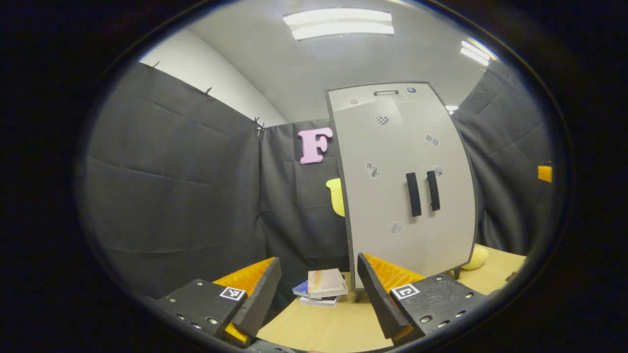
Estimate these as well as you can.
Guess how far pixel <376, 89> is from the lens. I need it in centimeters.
~55.4 centimeters
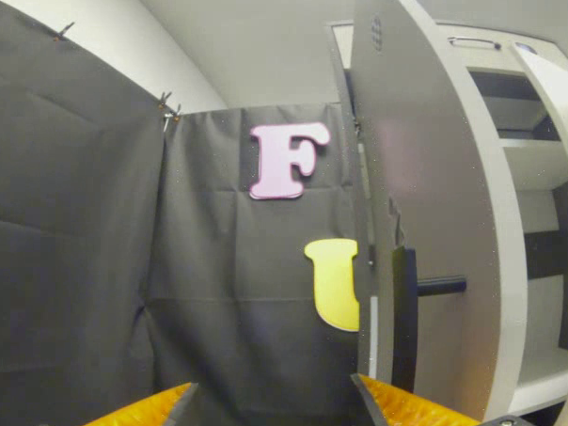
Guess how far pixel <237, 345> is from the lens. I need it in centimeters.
~78.0 centimeters
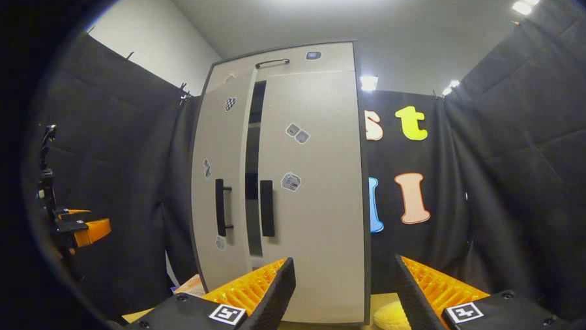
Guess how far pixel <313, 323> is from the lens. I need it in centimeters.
~37.5 centimeters
